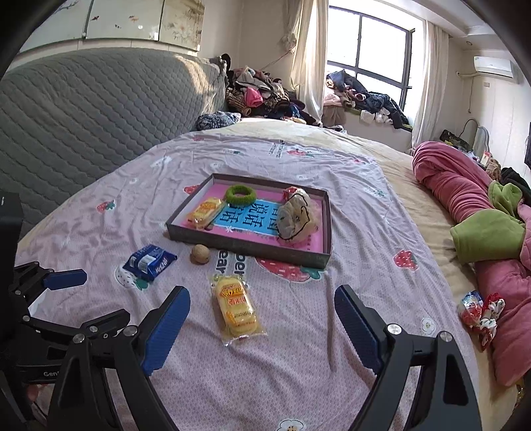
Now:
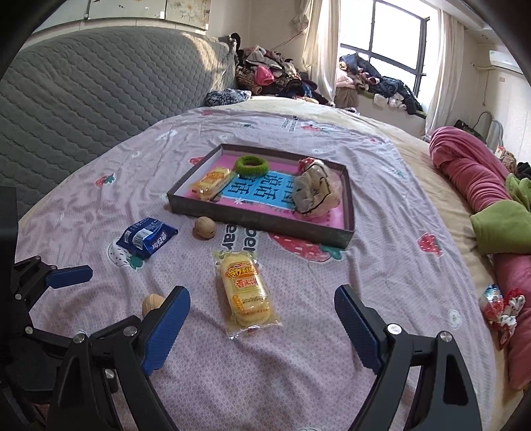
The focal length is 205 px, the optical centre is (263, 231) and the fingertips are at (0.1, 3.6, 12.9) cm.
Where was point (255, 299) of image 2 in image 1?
[244, 313]
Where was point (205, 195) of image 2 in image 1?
[199, 224]
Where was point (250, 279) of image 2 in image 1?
[240, 298]
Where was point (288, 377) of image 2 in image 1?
[273, 376]
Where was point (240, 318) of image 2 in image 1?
[233, 329]
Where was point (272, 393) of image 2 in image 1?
[261, 389]
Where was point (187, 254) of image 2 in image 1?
[186, 277]
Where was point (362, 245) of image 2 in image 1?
[339, 265]
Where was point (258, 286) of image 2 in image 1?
[247, 303]
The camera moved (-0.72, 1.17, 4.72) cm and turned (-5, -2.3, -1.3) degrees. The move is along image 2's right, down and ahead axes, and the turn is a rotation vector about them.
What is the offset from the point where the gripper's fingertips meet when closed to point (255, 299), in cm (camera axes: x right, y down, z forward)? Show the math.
Same point in image 1: (244, 313)
Lens distortion: small
With the camera's turn undone = (244, 313) rotated by (5, 2.3, 1.3) degrees = (251, 292)
Shift in y = 292 - 299 = -7 px, too small to triangulate
Estimated depth: about 18.3 cm
Right of the camera: about -0.7 cm
Down from the camera: about 6.3 cm
From the fingertips = (right, down, depth) - fingertips = (-0.7, 6.3, 18.3) - (0.1, 3.6, 12.9) = (-0.8, 2.7, 5.4) cm
Between the fingers? no
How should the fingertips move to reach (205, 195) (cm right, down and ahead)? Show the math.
Same point in image 1: (199, 224)
Lens distortion: too large to triangulate
Estimated depth: about 33.1 cm
Right of the camera: about -9.8 cm
Down from the camera: about -6.2 cm
From the fingertips = (right, down, depth) - fingertips = (-9.8, -6.2, 33.1) - (0.1, 3.6, 12.9) = (-9.9, -9.8, 20.2) cm
Between the fingers? no
